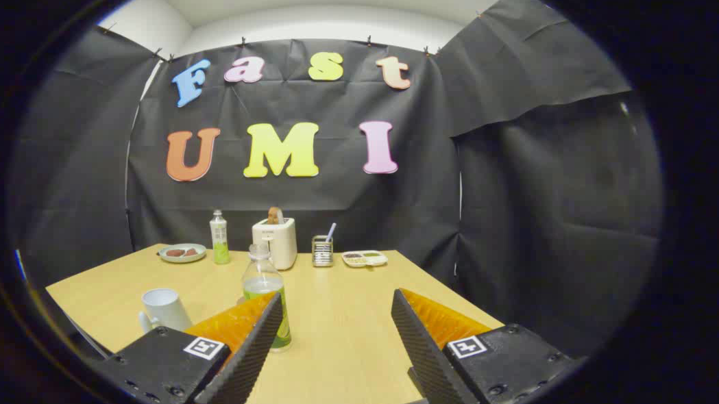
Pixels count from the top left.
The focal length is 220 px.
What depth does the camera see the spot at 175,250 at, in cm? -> Roughly 63.0 cm.
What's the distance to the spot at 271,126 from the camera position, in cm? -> Close to 94.5 cm.
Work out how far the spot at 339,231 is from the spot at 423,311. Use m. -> I get 0.873 m.
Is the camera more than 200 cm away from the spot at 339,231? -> No.
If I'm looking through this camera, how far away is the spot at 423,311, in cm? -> Roughly 11.2 cm from the viewpoint.
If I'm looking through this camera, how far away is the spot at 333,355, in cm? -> It's roughly 25.3 cm from the lens.
